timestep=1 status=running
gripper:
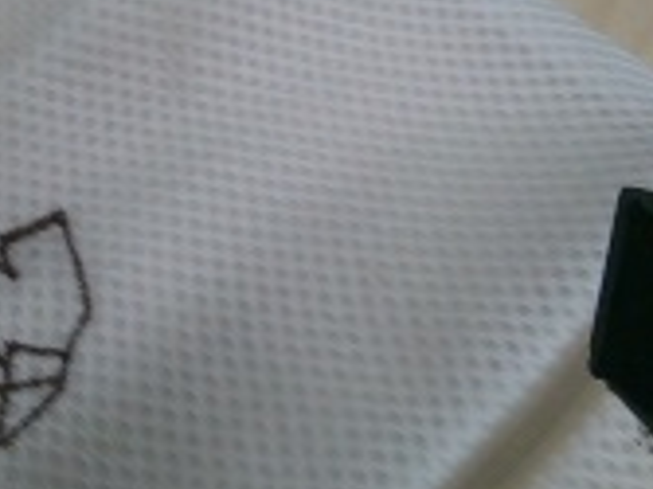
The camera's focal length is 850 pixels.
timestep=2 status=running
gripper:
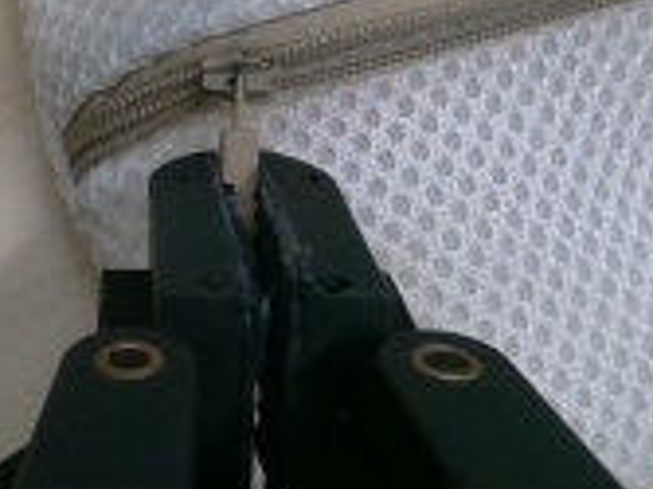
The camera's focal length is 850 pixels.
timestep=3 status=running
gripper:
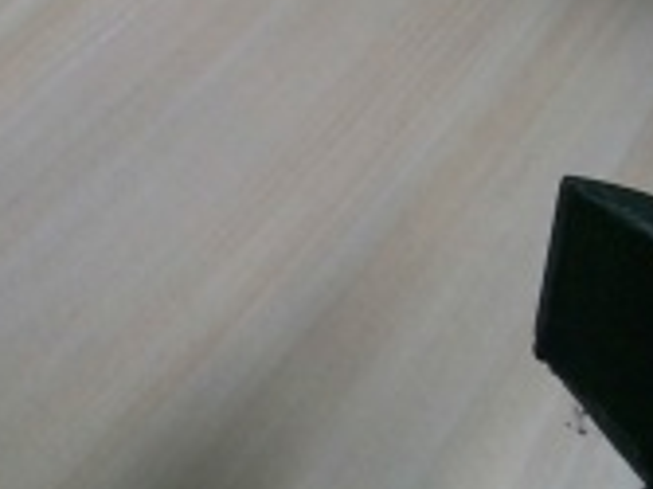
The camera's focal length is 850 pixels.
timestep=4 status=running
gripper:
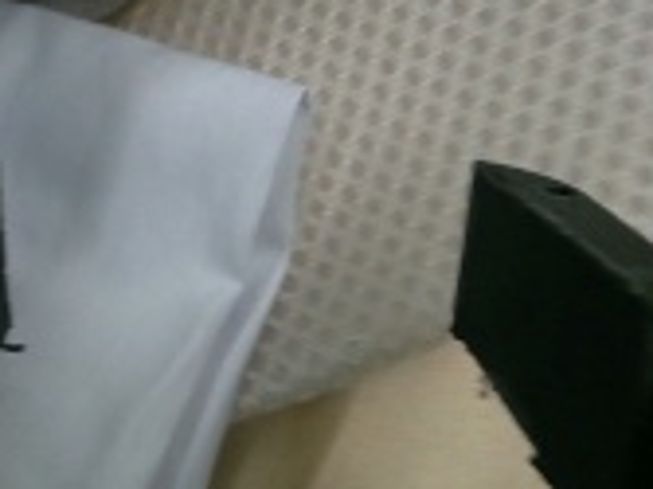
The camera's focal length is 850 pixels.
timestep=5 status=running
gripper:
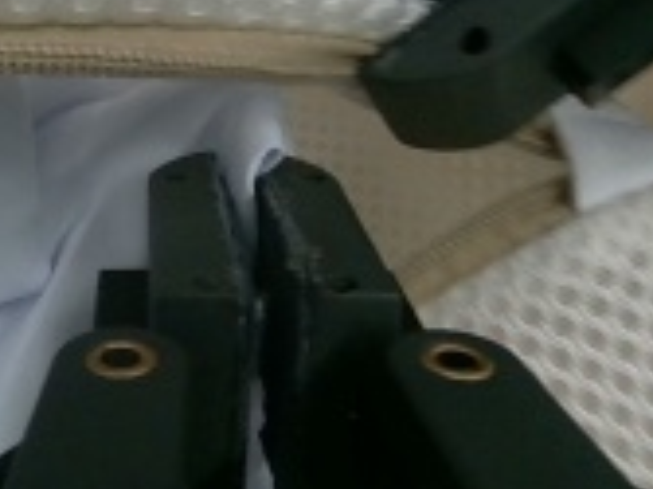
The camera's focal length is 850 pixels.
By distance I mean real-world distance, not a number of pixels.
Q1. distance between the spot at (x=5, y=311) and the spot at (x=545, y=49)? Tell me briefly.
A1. Somewhere around 3.8 inches.

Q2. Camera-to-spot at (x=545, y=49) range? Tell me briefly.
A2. 3.7 inches.

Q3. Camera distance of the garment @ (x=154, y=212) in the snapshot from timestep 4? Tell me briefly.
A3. Maybe 5.2 inches.

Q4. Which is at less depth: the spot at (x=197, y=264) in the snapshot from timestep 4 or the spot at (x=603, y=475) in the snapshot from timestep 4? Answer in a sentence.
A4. The spot at (x=603, y=475) in the snapshot from timestep 4 is closest.

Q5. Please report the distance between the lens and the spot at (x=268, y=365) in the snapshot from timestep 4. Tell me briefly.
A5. 5.2 inches.

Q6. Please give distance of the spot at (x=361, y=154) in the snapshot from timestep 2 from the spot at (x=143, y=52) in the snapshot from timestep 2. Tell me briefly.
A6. About 1.3 inches.

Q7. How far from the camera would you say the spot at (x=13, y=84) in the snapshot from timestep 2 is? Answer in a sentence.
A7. The depth is 5.2 inches.

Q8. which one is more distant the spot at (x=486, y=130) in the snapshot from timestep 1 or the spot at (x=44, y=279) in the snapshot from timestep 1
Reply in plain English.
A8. Looks like the spot at (x=486, y=130) in the snapshot from timestep 1.

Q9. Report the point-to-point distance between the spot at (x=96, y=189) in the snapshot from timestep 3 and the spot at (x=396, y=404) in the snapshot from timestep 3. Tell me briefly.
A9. Estimated: 2.7 inches.

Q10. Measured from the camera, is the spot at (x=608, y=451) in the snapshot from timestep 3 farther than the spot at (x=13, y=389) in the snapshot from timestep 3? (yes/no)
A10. yes

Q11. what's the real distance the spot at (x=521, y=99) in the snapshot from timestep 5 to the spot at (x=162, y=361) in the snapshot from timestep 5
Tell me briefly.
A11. Roughly 2.1 inches.

